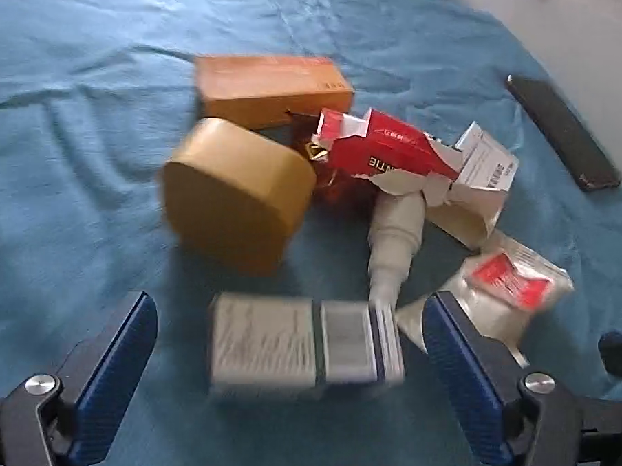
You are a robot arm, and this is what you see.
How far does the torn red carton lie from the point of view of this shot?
approx. 9.0 in
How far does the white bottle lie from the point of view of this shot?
approx. 8.6 in
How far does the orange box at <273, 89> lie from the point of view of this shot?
approx. 10.8 in
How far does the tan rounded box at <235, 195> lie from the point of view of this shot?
approx. 6.7 in
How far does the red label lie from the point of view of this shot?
approx. 7.4 in
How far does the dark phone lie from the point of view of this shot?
approx. 14.6 in
